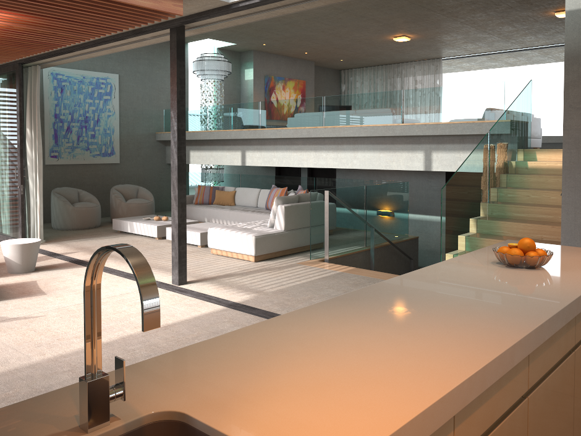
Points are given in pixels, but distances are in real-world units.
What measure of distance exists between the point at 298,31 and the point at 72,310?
907cm

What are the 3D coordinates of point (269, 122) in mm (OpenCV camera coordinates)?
(-435, -1940, 11017)

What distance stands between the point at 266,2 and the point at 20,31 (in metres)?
2.61

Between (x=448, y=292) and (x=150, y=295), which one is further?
(x=448, y=292)

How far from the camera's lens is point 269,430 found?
1310 mm

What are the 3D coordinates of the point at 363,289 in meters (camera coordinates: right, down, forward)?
(0.34, 0.33, 2.58)

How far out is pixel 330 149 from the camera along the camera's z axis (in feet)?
33.3

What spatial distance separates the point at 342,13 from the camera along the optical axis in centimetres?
1077

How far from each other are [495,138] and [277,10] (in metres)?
3.42

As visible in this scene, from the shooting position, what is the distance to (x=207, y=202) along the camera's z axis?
11375 mm

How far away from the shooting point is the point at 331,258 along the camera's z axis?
26.0 ft

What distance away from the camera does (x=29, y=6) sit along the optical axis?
14.9 feet

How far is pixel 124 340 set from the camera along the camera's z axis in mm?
4605

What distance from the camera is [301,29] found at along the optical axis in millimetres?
12195

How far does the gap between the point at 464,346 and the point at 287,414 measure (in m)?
0.74

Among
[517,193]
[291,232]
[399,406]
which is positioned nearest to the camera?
[399,406]

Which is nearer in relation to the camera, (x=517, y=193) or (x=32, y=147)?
(x=517, y=193)

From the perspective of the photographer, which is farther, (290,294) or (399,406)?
(290,294)

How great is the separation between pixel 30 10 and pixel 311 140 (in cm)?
637

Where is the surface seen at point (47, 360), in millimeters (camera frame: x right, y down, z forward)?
(-1803, 1055, 4175)

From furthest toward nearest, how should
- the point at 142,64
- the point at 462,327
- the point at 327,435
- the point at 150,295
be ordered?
the point at 142,64 → the point at 462,327 → the point at 327,435 → the point at 150,295

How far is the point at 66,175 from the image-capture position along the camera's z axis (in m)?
11.8

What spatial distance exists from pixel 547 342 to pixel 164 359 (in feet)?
4.86
